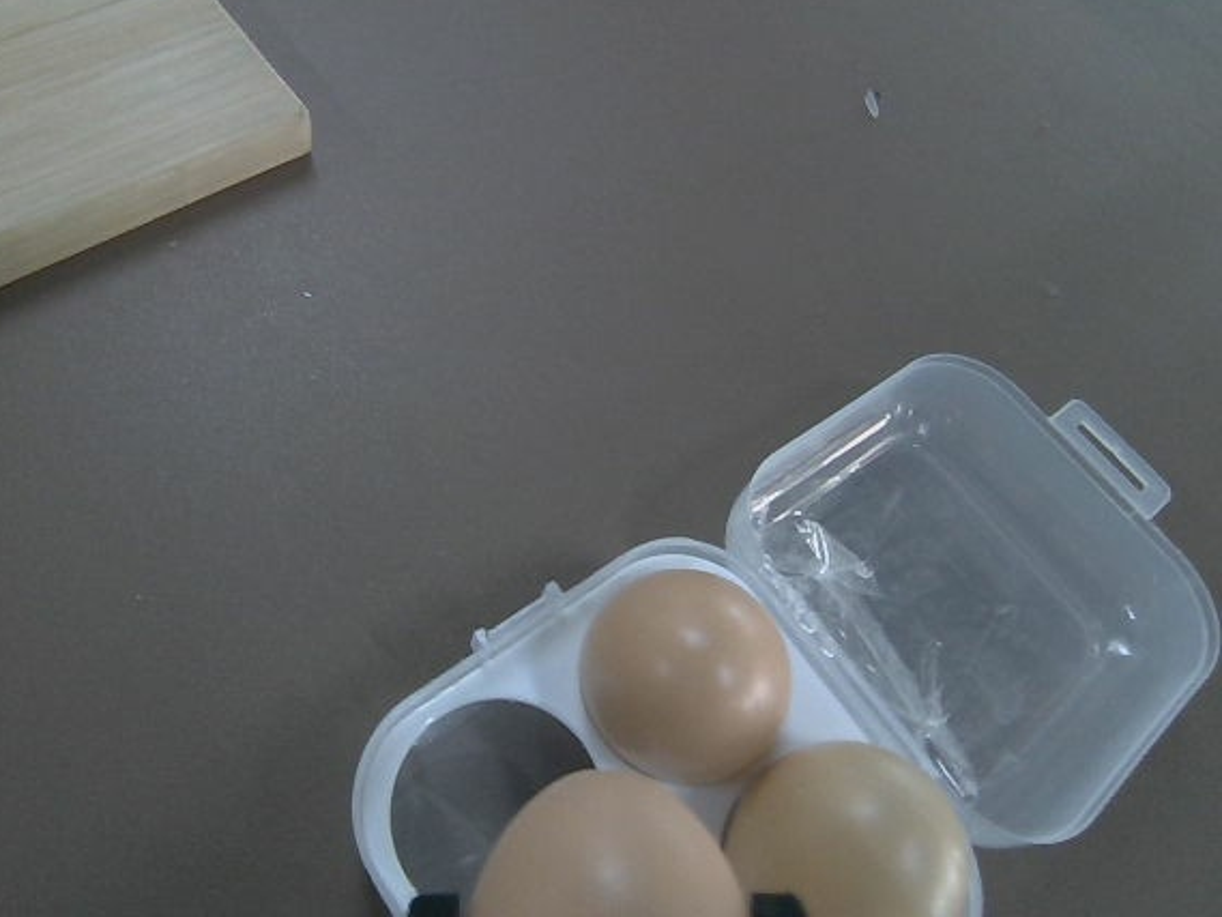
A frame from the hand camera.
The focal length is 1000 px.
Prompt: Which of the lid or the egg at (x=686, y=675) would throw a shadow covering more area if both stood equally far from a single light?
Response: the lid

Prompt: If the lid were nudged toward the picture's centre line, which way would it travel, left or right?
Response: left

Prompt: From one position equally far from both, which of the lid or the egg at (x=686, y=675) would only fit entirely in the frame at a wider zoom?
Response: the lid

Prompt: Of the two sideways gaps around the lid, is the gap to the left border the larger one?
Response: yes

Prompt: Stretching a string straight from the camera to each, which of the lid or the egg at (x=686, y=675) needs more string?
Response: the lid

